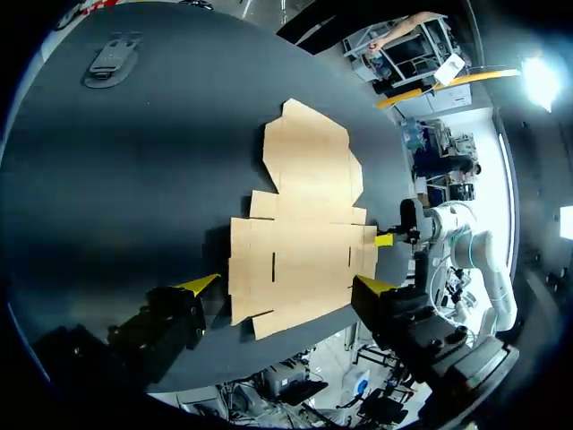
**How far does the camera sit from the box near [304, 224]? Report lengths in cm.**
Around 30.5 cm

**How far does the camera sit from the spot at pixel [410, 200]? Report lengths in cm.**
Around 39.1 cm

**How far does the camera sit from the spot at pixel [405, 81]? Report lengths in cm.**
Around 232.2 cm

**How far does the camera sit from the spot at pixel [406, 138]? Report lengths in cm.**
Around 298.2 cm

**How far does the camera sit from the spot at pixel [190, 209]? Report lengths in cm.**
Around 20.1 cm

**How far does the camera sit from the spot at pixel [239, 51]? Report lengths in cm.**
Around 24.3 cm

